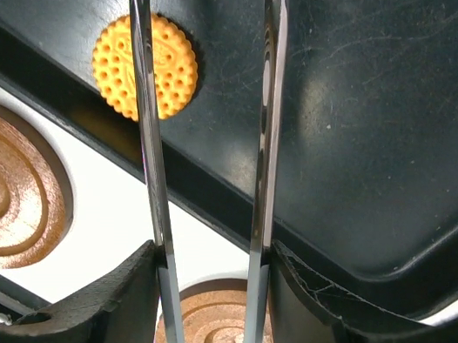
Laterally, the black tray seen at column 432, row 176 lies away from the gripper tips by 11 cm to the right.
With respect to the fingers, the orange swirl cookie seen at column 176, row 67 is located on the left.
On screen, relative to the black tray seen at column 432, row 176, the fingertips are lower.
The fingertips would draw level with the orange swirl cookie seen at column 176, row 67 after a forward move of 7 cm.
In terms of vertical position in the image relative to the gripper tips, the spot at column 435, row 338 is further down.
